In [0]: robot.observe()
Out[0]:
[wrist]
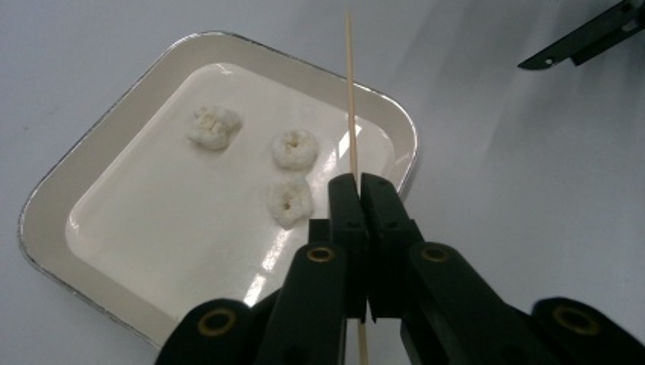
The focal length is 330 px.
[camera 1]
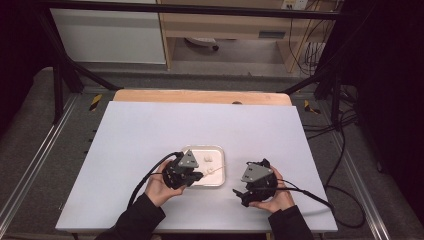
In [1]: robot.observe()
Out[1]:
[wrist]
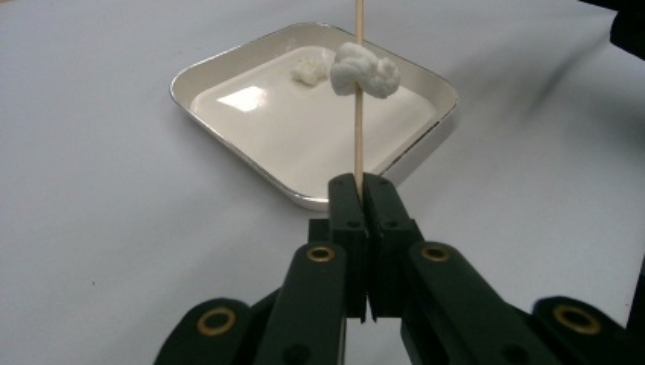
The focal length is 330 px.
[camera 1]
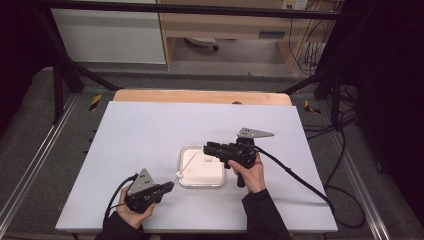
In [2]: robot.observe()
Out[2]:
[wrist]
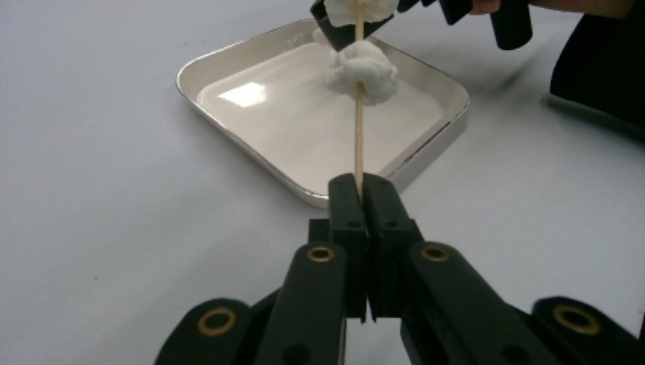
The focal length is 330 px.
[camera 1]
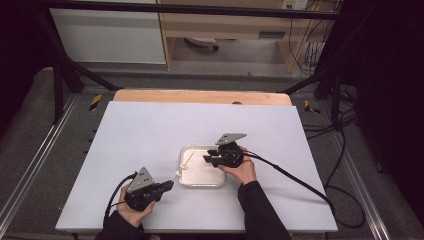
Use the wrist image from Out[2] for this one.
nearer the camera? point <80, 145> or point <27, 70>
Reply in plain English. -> Pretty sure it's point <80, 145>.
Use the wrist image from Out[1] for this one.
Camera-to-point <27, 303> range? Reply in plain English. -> Maybe 5.4 inches.
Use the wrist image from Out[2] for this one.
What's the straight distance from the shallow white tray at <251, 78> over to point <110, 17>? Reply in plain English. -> 6.1 inches
